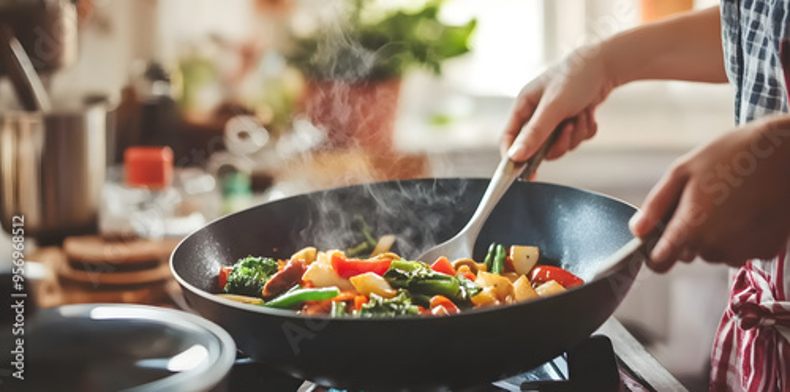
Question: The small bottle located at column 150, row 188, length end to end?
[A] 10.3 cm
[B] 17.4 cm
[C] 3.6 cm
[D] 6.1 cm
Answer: [A]

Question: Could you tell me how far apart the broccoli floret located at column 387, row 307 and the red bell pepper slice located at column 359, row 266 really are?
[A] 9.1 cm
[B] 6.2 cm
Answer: [A]

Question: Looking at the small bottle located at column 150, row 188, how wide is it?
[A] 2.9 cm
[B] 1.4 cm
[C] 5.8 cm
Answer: [C]

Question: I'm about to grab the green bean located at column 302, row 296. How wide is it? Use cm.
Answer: 0.8 cm

